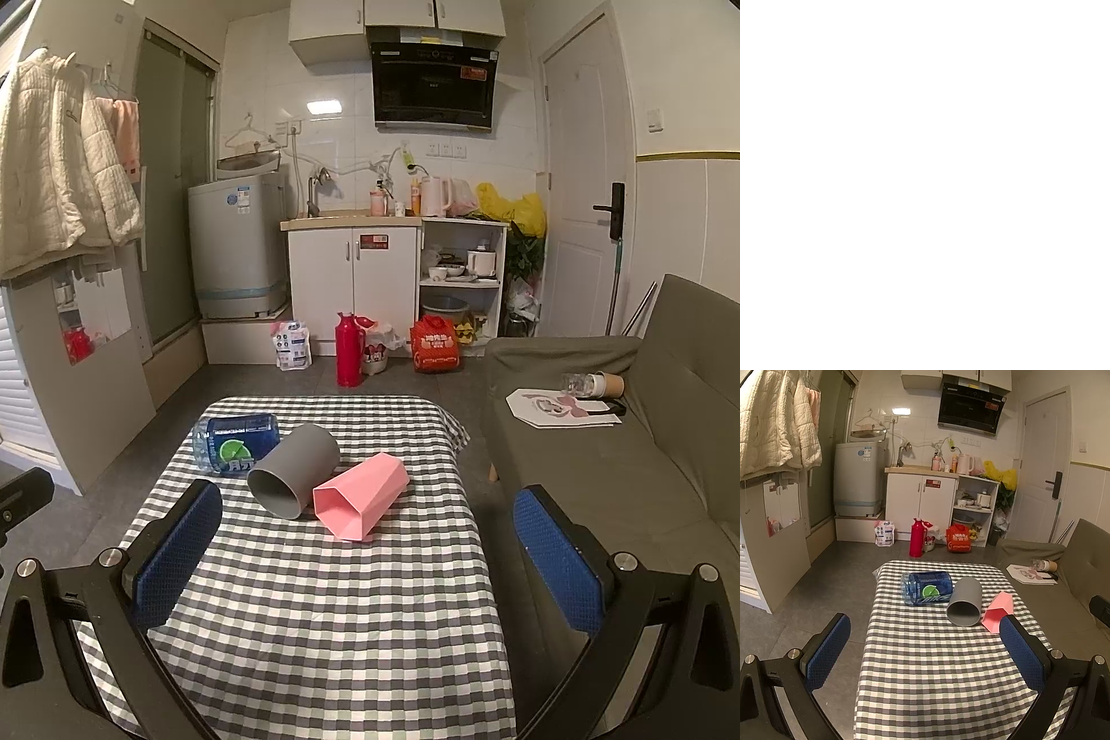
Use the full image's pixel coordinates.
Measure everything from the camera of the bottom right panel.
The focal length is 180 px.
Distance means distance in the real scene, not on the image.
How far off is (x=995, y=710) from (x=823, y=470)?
1948 mm

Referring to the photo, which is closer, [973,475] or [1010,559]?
[1010,559]

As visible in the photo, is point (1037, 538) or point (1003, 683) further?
point (1037, 538)

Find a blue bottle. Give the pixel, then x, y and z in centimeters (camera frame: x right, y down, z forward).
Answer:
(927, 587), at (0.5, 7.0, 38.9)

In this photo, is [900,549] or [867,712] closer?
[867,712]

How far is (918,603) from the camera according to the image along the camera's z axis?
405 mm

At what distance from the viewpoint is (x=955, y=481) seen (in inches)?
68.68

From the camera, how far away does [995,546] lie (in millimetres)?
2192

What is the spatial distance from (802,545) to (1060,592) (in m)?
1.843

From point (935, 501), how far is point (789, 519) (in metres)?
1.378

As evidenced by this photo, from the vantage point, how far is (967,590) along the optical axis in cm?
37.4

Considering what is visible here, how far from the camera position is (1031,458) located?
1573mm

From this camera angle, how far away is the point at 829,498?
65.31 inches

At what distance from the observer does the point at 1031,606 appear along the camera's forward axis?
2.405ft

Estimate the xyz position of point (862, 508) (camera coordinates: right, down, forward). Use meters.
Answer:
(-0.637, -0.475, 1.739)

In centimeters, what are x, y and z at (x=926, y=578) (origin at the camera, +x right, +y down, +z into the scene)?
(0.2, 5.1, 39.6)

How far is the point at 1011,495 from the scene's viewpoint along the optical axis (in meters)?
1.938

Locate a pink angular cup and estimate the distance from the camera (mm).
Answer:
(999, 611), 339 mm

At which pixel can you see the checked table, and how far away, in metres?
(931, 671), 0.260 metres

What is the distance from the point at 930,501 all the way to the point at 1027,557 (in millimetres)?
1136

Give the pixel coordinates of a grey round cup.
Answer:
(965,602)

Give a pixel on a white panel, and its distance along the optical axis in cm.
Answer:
(778, 545), 89.7 cm
